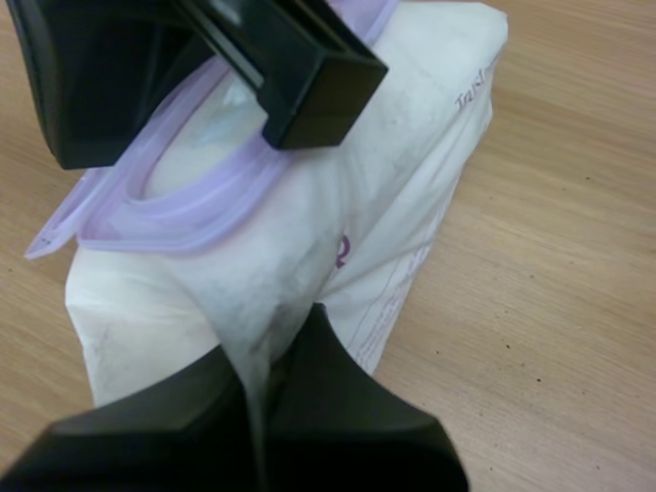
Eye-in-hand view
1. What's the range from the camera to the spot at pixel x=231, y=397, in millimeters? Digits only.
70
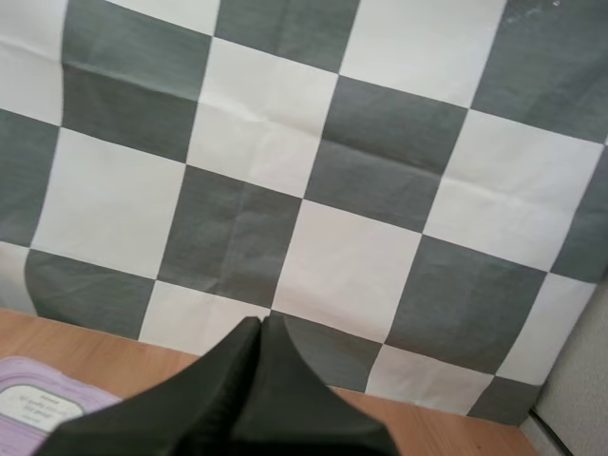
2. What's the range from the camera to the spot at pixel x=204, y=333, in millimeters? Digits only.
482
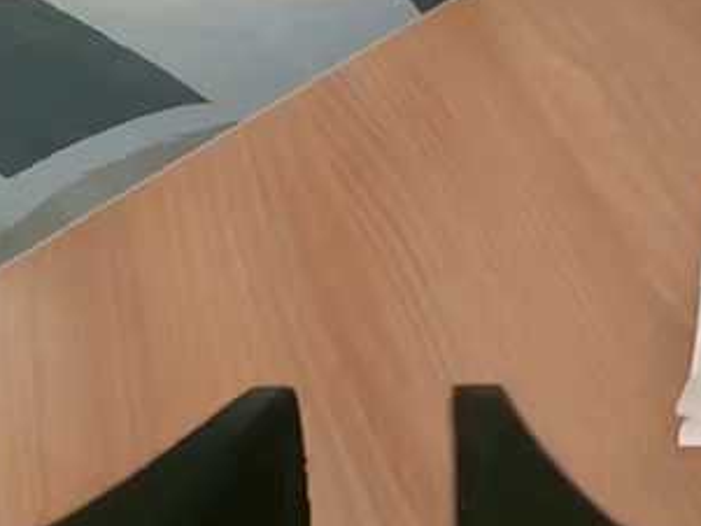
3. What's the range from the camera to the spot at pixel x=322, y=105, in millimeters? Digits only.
416
